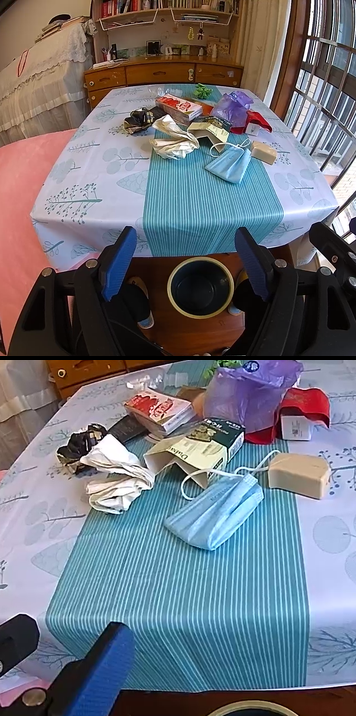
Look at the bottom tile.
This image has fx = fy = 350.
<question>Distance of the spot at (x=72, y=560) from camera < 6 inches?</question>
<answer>no</answer>
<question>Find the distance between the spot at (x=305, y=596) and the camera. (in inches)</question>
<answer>9.6 inches</answer>
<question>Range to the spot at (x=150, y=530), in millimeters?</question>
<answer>346 millimeters</answer>
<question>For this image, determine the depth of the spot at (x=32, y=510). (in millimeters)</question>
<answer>442 millimeters</answer>
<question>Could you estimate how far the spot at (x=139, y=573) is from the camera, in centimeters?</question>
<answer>30.9 centimeters</answer>
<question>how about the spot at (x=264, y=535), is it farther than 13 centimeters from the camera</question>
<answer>yes</answer>
